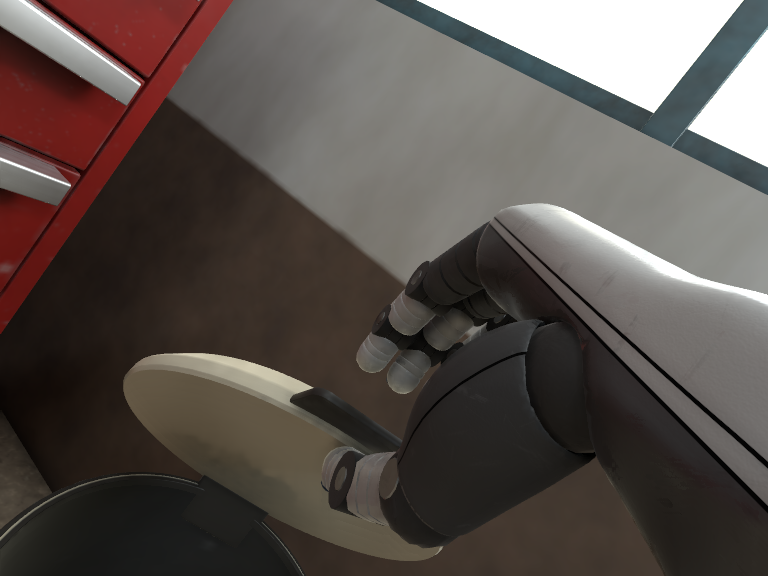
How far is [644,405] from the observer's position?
0.075 meters

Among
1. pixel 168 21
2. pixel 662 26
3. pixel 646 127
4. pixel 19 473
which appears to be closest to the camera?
pixel 168 21

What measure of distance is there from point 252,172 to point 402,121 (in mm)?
239

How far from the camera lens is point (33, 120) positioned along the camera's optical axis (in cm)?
34.9

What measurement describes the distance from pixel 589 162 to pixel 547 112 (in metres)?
0.082

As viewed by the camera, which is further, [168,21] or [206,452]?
[168,21]

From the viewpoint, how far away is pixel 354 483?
0.164m

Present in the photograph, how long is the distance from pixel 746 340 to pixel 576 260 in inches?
1.70

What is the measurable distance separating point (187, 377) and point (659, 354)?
22.3cm

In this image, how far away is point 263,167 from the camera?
2.068 feet

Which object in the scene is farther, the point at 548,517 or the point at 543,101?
the point at 543,101

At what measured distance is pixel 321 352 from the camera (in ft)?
1.818

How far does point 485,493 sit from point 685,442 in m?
0.054

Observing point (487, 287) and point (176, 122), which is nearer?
point (487, 287)

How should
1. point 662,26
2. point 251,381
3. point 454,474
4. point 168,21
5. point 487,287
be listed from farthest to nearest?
point 662,26, point 168,21, point 251,381, point 487,287, point 454,474

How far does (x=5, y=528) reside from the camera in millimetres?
252

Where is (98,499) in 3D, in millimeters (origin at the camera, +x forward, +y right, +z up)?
(328, -223, -165)

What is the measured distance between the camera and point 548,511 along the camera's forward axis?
0.445 metres

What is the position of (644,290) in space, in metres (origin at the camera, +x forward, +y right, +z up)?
(0.089, 0.055, -0.001)

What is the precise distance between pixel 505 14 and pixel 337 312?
0.501 metres

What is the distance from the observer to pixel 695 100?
48.1cm

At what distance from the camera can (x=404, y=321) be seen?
0.230 m

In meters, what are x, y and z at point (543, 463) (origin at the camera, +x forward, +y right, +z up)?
(0.099, 0.038, -0.041)
